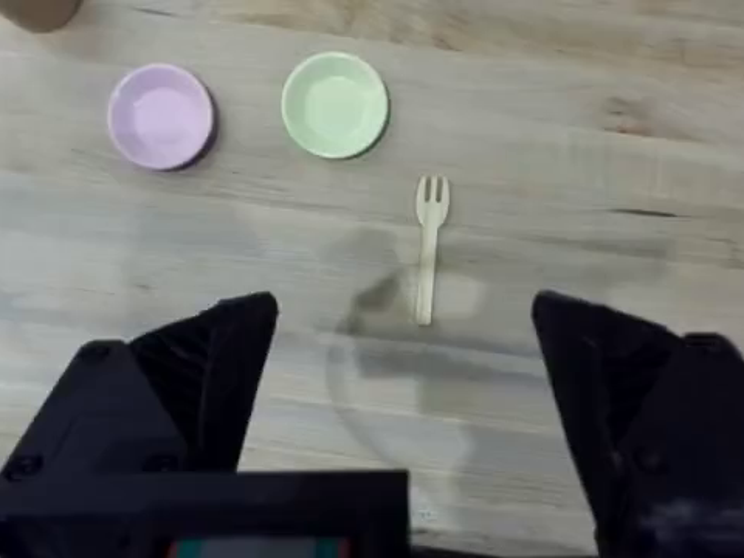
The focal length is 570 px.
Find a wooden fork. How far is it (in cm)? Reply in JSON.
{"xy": [430, 245], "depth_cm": 42.9}
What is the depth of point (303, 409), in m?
0.435
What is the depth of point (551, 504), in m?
0.434
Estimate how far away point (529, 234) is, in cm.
43.3
